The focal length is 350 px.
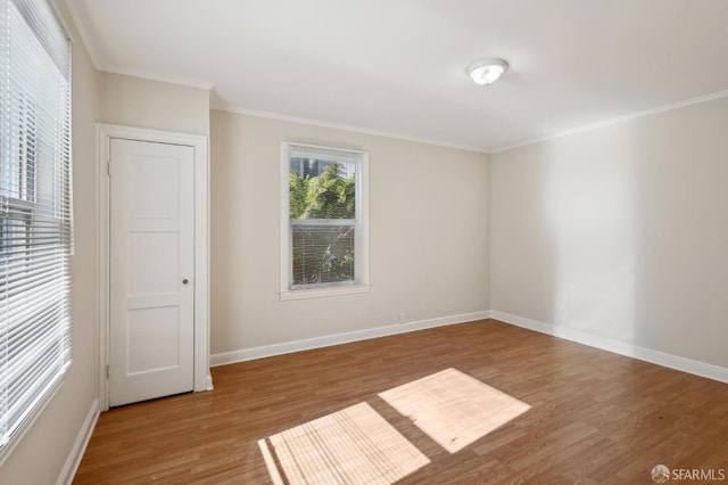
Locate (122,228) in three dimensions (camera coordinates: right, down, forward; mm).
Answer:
(-1873, -110, 2688)

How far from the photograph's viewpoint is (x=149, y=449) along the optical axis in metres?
2.19

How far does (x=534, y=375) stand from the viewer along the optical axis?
10.8 feet

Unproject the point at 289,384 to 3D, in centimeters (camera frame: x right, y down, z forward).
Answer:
(-67, 127, 310)

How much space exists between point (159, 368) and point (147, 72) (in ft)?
7.80

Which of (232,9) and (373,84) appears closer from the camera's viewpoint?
(232,9)

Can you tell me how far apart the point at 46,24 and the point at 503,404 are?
363cm

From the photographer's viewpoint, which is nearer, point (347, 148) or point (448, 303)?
point (347, 148)

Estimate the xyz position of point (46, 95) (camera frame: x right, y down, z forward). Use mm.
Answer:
(-1490, -690, 1626)

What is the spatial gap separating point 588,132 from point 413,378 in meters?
3.50

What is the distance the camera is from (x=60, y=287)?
1.83m

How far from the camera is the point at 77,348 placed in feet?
6.98

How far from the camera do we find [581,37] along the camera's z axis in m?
2.26

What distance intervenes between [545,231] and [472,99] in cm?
223

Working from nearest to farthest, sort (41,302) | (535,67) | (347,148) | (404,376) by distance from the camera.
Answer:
(41,302) → (535,67) → (404,376) → (347,148)

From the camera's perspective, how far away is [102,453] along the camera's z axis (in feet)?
7.02

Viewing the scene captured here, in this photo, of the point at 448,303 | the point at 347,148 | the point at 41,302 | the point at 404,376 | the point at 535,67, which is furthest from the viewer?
the point at 448,303

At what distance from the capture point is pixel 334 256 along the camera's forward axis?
4246 mm

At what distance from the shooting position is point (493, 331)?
4.70 meters

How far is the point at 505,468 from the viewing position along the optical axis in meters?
2.00

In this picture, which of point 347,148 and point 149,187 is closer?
point 149,187

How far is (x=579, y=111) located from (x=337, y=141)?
2.63m

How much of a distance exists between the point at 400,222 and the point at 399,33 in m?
2.60
